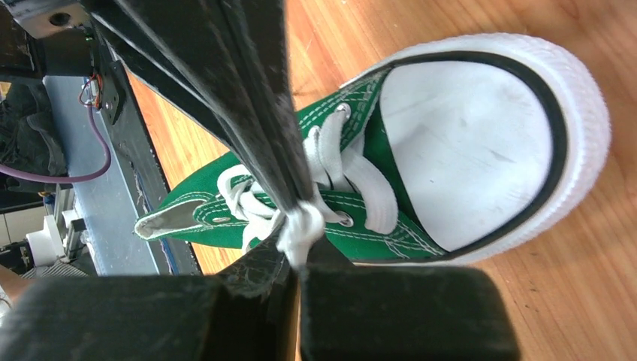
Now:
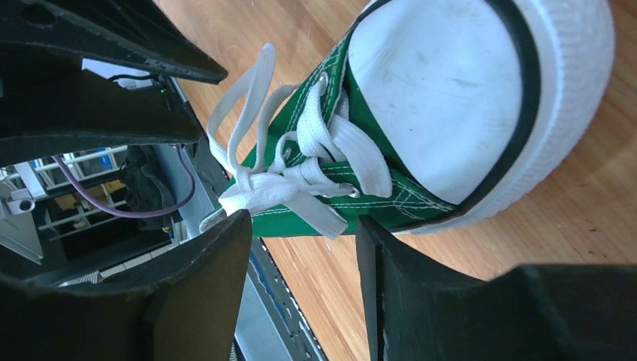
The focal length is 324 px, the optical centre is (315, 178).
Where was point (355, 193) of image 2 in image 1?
[348, 223]
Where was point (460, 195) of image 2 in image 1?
[456, 244]
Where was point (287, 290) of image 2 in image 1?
hidden
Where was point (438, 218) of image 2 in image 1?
[423, 259]
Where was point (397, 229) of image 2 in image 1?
[374, 261]
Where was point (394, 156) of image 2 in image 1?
[405, 200]
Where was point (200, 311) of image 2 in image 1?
on the gripper
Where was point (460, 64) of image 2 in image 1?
[501, 140]
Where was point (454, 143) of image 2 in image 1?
[471, 202]
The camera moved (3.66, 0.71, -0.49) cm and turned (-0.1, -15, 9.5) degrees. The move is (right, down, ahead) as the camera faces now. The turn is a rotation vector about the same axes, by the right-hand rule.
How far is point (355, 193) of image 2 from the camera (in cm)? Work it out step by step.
In image 1: (348, 223)
Lens distortion: small
Corrected for the turn = (348, 223) rotated by (0.1, 15, -9.5) degrees = (445, 212)
Shift in x = 445 - 355 = 90 px
Pixels from centre = 445 - 315 = 130 px
Depth = (focal length * move right - pixels from centre * move ahead) / shift = (324 * 3.66 - 130 * (-0.49)) / 90 = (1185.84 - (-63.7)) / 90 = 1249.54 / 90 = 13.9 cm
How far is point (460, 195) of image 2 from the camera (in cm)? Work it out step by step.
In image 1: (456, 244)
Lens distortion: small
Corrected for the turn = (456, 244) rotated by (0.1, 15, -9.5) degrees = (584, 219)
Shift in x = 584 - 460 = 124 px
Pixels from centre = 584 - 315 = 269 px
Depth = (focal length * move right - pixels from centre * move ahead) / shift = (324 * 3.66 - 269 * (-0.49)) / 124 = (1185.84 - (-131.81)) / 124 = 1317.65 / 124 = 10.6 cm
